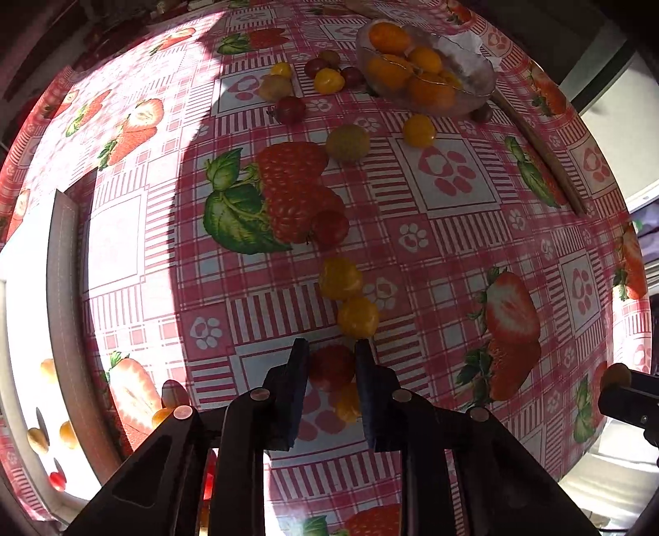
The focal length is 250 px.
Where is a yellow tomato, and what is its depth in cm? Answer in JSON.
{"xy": [358, 315], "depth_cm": 12.0}
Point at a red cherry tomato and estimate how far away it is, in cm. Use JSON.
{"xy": [330, 226], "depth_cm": 12.8}
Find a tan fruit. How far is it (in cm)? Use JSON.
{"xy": [349, 142], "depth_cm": 13.4}
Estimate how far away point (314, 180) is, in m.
0.15
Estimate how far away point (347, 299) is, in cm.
12.4
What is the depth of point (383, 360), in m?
0.13
